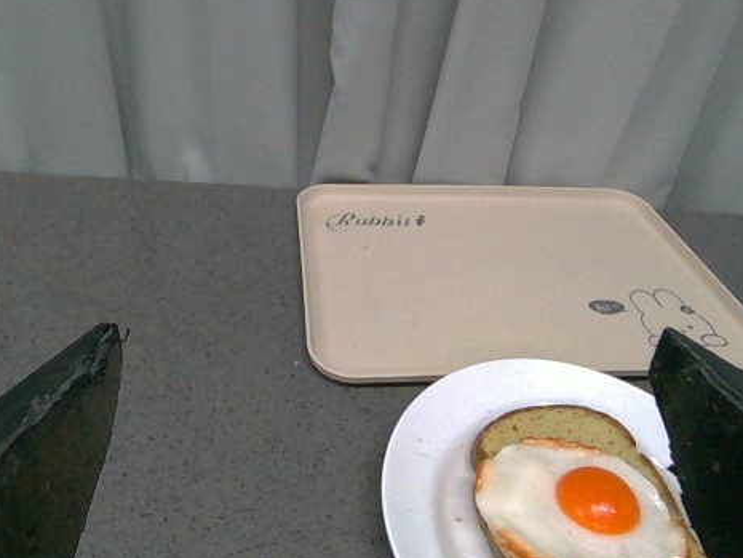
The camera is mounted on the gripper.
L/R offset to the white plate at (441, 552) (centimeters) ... right: 5.4
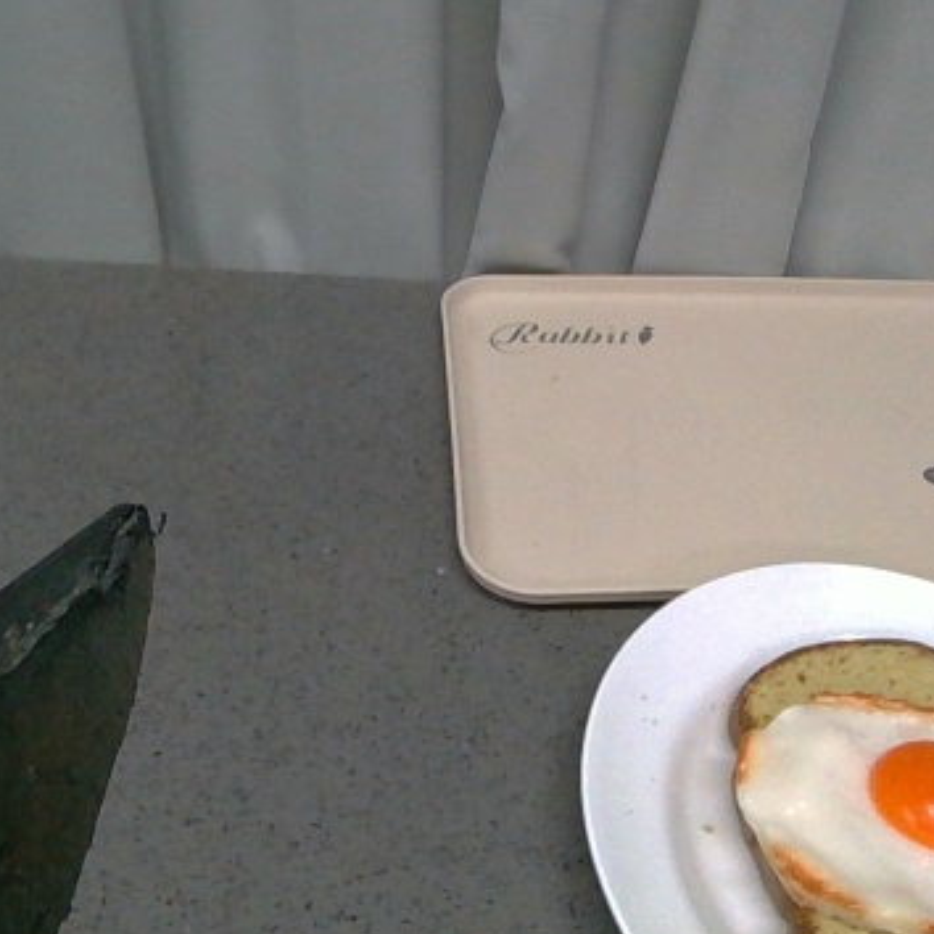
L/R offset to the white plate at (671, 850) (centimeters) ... right: 5.2
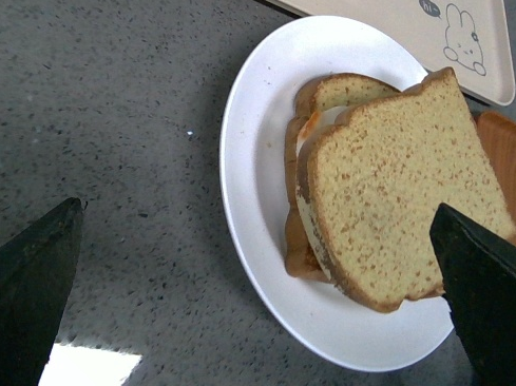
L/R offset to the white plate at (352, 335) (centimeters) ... right: 6.7
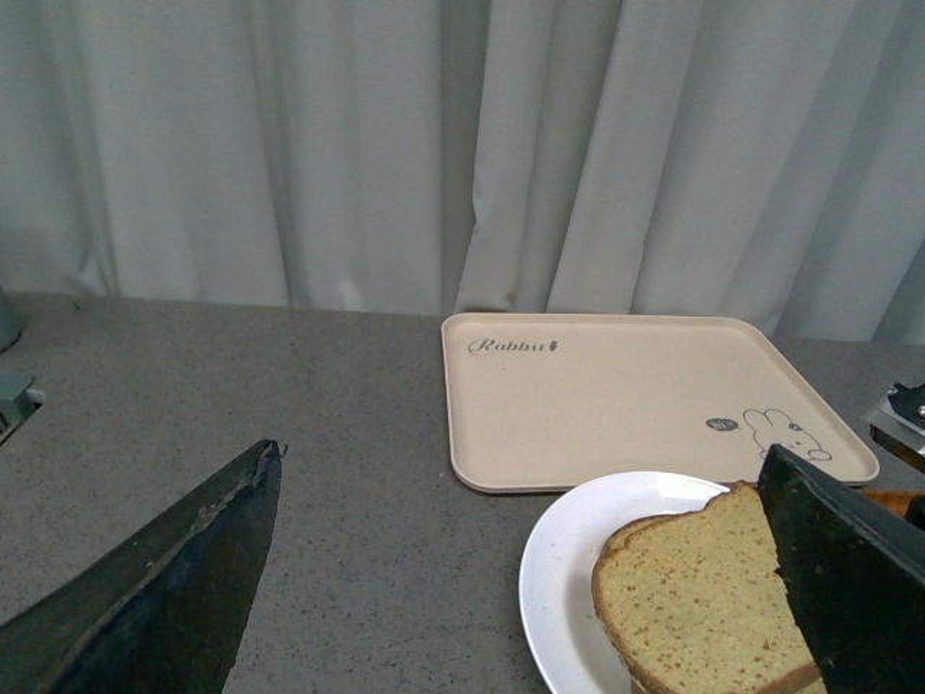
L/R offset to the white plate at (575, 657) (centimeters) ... right: 5.6
